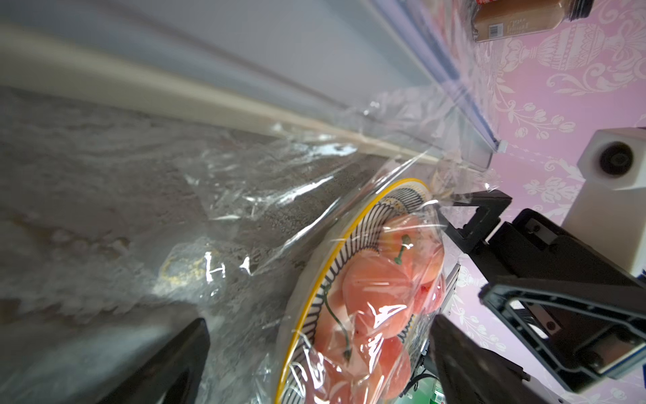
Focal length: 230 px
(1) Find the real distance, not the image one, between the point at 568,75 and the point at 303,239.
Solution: 70.5 centimeters.
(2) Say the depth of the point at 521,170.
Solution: 56.0 centimeters.
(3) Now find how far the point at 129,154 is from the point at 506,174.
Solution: 74.3 centimeters.
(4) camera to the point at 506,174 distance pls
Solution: 58.2 centimeters.
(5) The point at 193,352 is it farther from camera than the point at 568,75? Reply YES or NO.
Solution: NO.
